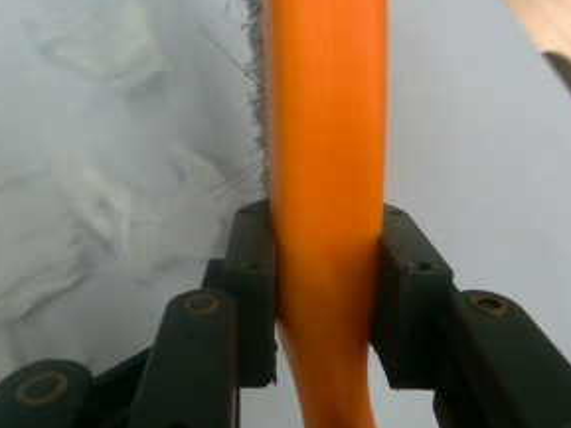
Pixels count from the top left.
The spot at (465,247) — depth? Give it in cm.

20.6

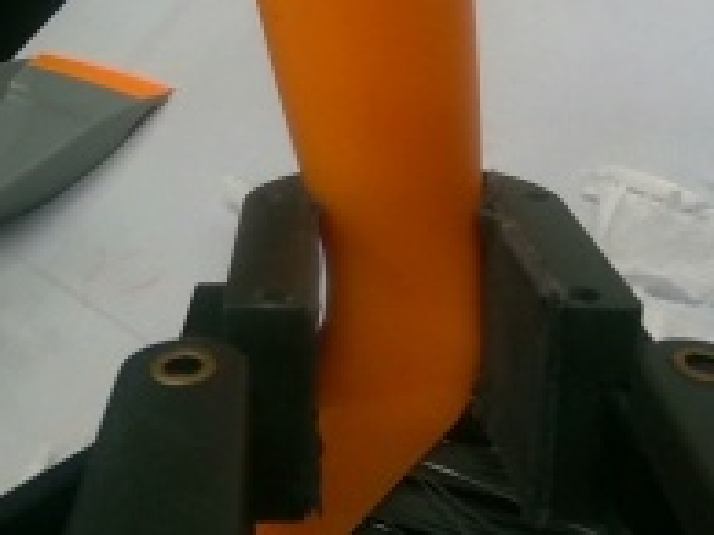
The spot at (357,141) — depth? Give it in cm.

9.1

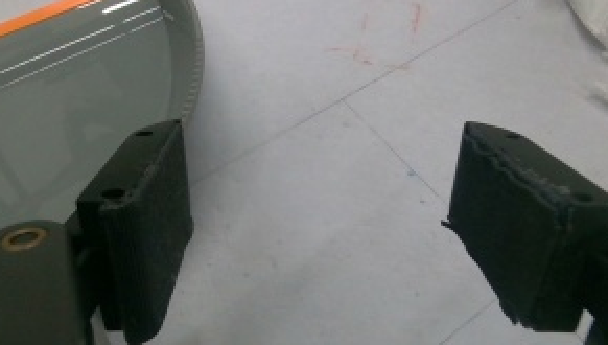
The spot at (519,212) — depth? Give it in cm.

8.3

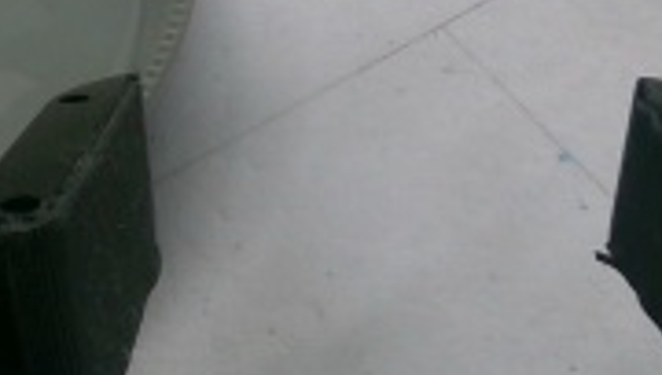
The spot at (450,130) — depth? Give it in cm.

16.9

